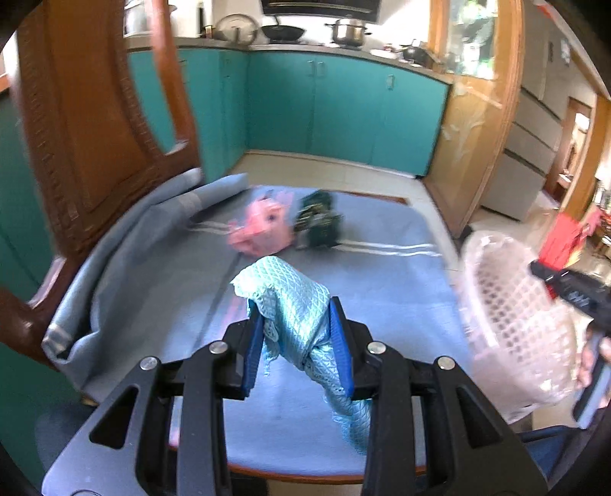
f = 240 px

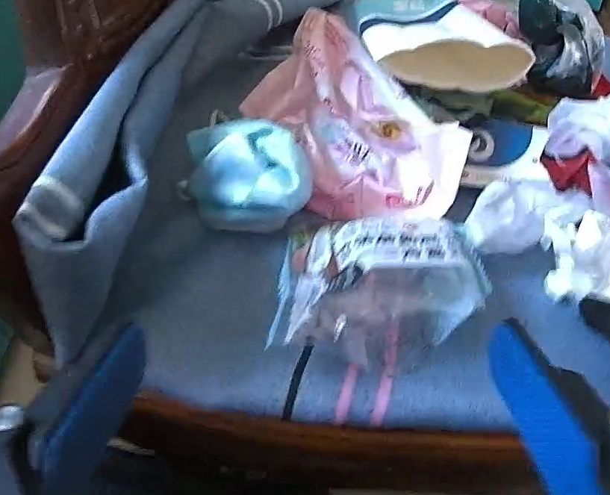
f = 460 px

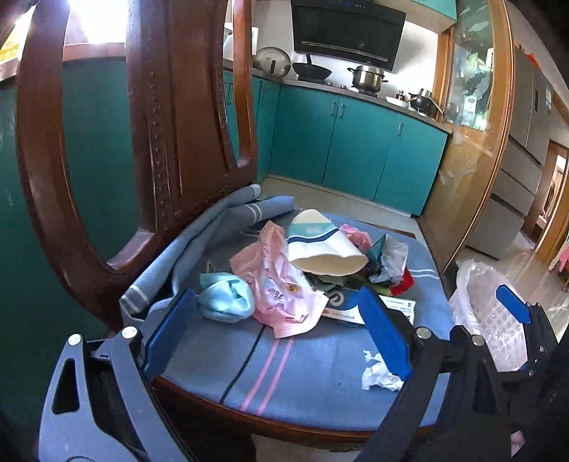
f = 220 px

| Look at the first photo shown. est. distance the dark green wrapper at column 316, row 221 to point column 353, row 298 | 10.1 cm |
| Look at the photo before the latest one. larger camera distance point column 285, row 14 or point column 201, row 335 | point column 285, row 14 |
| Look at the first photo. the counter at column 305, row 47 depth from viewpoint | 101.0 cm |
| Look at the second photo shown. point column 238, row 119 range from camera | 28.7 cm |
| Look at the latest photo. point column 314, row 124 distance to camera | 139.1 cm |
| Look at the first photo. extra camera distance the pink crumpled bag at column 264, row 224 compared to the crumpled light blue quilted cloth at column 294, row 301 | 14.6 cm |
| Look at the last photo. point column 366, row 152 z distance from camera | 138.0 cm |
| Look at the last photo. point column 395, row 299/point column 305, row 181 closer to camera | point column 395, row 299 |
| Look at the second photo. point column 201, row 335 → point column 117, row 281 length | 5.3 cm |
